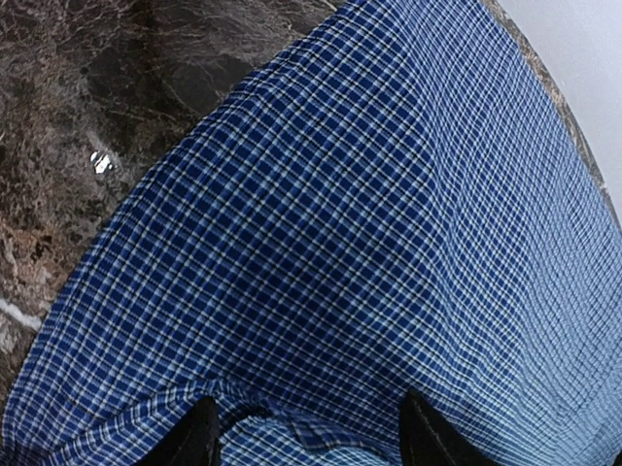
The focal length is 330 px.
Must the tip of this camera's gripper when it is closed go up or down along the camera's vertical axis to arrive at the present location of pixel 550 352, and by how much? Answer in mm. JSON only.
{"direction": "down", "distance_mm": 32}

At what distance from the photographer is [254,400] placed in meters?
0.112

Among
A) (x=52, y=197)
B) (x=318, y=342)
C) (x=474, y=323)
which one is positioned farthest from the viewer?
(x=474, y=323)

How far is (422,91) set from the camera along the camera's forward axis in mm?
122

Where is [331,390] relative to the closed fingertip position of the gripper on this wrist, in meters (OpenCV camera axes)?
(0.009, 0.008, 0.030)

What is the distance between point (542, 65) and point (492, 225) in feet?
0.495

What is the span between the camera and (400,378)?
5.08 inches

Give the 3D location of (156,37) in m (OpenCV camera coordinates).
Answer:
(-0.054, -0.073, 0.100)

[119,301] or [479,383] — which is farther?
[479,383]

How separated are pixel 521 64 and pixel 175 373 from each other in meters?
0.252

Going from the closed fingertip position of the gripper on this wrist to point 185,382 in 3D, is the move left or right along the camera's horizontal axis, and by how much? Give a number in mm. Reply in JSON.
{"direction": "left", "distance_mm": 45}

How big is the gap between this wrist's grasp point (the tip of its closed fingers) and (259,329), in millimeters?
35

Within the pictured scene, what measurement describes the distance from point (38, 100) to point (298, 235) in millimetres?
109

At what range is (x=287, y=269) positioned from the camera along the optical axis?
114mm

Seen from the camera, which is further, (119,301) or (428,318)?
(428,318)

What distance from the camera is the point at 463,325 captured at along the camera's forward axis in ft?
0.476

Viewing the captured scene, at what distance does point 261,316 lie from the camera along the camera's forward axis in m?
0.114

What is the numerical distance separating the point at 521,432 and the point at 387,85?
250 millimetres

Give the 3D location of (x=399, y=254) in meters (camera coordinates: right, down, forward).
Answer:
(0.037, 0.008, 0.123)

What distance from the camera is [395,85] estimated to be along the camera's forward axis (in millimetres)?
117

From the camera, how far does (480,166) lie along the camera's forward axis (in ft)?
0.488

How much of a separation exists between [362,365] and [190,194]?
92 mm

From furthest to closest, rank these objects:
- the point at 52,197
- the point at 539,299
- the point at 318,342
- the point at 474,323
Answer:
the point at 539,299, the point at 474,323, the point at 318,342, the point at 52,197

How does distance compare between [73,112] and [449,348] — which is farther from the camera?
[449,348]

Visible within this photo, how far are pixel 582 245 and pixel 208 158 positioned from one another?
0.858 feet

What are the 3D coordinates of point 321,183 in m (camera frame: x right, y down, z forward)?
(0.006, -0.018, 0.115)

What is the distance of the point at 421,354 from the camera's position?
129 mm
